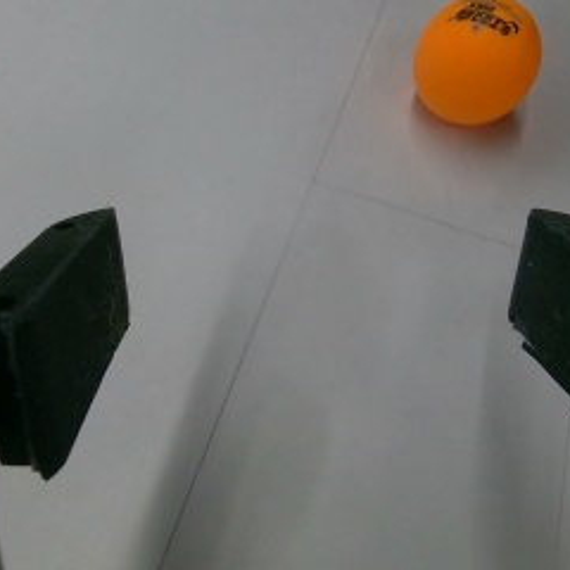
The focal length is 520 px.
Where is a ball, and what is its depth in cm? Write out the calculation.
Position in the image: (476, 58)
Edge pixels: (414, 64), (540, 64)
Span in pixels = 540 - 414 = 126 px
Actual span ≈ 3.8 cm
Distance from the camera = focal length * actual span / span in pixels = 520 * 3.8 / 126 = 15.7 cm
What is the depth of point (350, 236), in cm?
16.5
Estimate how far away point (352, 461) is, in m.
0.136
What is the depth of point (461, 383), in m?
0.146
